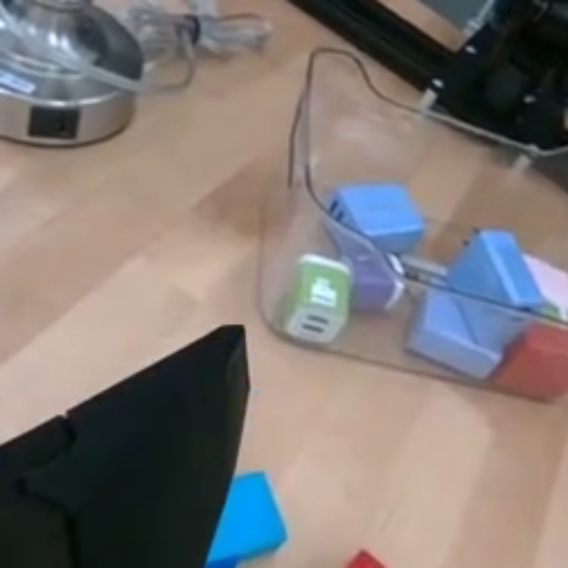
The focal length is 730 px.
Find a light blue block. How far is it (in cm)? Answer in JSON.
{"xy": [487, 273], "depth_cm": 44.2}
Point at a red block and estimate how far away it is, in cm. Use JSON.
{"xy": [553, 357], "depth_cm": 45.1}
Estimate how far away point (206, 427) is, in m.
0.09
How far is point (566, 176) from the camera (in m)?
0.69
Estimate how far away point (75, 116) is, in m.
0.44
